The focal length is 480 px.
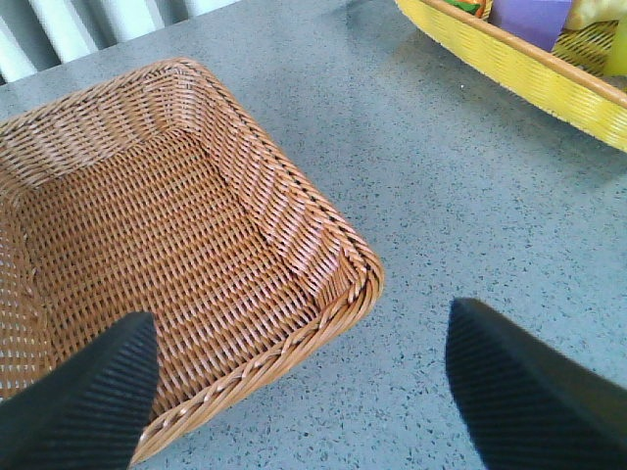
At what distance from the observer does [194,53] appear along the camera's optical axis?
60.0 cm

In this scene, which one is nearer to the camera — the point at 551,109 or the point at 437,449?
the point at 437,449

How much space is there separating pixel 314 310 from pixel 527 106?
28.6 centimetres

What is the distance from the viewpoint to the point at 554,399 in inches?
2.74

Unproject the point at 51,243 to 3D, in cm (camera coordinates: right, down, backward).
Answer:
(-21.5, 2.5, -39.6)

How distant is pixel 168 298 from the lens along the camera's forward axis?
348 millimetres

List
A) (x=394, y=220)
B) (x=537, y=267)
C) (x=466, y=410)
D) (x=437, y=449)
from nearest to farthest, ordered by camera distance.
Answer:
(x=466, y=410) < (x=437, y=449) < (x=537, y=267) < (x=394, y=220)

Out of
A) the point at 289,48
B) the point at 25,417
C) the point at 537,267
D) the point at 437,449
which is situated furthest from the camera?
the point at 289,48

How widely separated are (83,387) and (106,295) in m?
0.30

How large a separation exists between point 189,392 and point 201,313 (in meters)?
0.06

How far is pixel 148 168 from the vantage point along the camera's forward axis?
439 millimetres

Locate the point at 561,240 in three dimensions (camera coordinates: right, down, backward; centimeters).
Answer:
(18.1, 2.0, -35.3)

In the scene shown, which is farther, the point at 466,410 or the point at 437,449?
the point at 437,449

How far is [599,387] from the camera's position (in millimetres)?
70

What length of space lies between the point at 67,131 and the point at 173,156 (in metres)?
0.10

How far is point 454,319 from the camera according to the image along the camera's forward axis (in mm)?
103

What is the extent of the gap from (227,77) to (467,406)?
51.4 cm

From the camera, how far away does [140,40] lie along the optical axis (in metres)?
0.64

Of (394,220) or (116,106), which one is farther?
(116,106)

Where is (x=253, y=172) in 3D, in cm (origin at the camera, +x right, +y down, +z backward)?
(-4.8, -3.2, -38.1)

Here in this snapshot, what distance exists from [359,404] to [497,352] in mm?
230

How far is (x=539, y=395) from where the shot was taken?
0.240ft

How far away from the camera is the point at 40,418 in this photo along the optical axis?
0.07 metres
